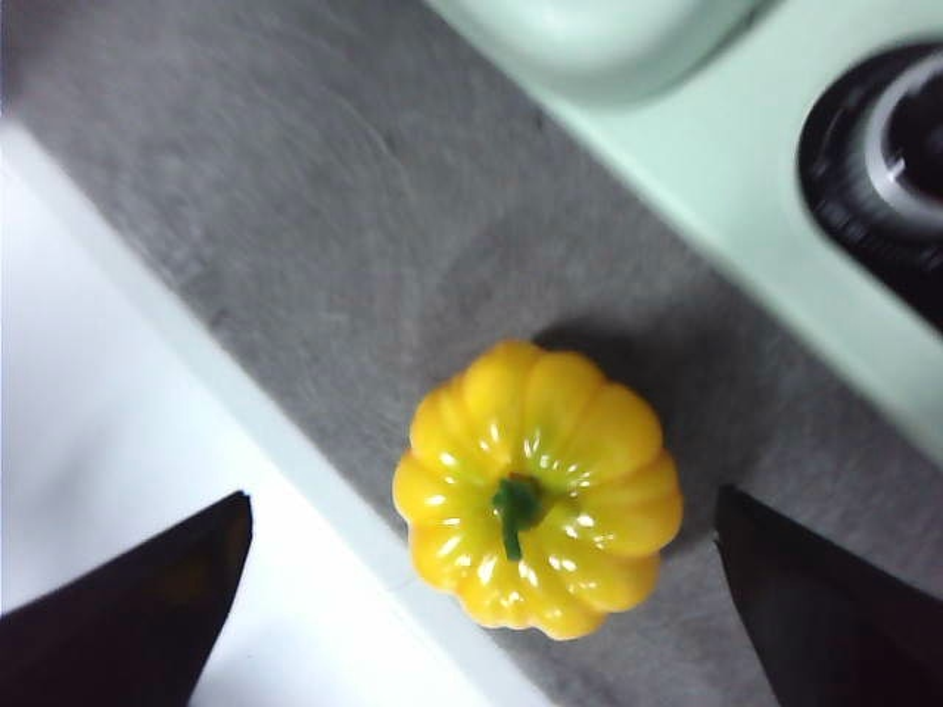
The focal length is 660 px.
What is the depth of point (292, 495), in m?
0.254
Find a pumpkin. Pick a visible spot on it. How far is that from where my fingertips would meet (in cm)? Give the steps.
Where the fingertips would meet: at (488, 510), depth ≈ 12.3 cm
Pumpkin: at (538, 488), depth ≈ 17.7 cm
Forward = object depth − fingertip depth = 17.7 − 12.3 = 5.4 cm
Right of the fingertips ≈ 1.4 cm
Down from the fingertips ≈ 0.7 cm
Distance = √(forward² + right² + down²) = √(5.4² + 1.4² + 0.7²) = 5.6 cm
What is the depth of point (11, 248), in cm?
28.7
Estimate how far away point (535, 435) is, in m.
0.178
